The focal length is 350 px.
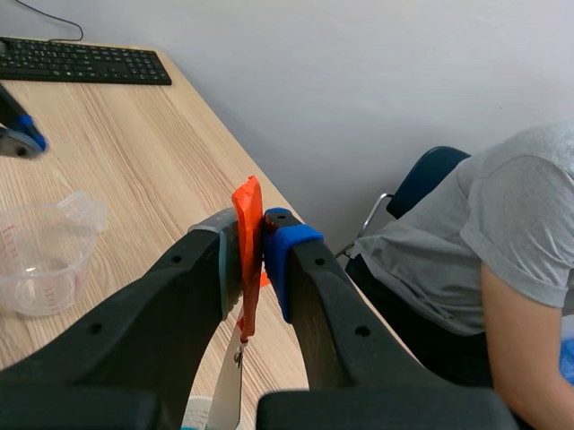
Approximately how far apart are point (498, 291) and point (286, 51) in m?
0.653

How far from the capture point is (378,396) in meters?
0.044

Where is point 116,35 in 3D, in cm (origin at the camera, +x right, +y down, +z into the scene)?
(-41.2, -41.7, 81.2)

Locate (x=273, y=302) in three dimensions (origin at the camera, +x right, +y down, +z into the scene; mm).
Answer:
(-24, 119, 469)

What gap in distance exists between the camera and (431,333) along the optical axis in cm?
75.1

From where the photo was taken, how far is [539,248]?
1.605ft

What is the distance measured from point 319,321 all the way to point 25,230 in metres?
0.391

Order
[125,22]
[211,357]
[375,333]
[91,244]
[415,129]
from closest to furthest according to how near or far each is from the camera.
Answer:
[375,333], [91,244], [211,357], [125,22], [415,129]

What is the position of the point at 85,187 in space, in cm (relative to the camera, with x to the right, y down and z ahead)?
(-28.9, -3.5, 48.7)

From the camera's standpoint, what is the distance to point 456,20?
2.414 ft

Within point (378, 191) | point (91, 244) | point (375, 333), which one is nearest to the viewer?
point (375, 333)

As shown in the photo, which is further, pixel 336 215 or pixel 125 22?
pixel 336 215

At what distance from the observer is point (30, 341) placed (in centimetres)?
33.9

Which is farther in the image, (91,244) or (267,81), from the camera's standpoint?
(267,81)

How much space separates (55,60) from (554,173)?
0.845 m

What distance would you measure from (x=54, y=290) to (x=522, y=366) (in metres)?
0.592

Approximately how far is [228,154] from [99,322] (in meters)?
0.609

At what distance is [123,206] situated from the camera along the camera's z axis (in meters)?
0.488

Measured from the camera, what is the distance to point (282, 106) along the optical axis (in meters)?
0.895

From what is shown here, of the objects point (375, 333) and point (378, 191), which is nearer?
point (375, 333)

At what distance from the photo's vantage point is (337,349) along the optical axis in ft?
0.203

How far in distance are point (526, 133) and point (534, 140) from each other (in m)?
0.026

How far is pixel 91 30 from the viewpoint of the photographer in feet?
2.654
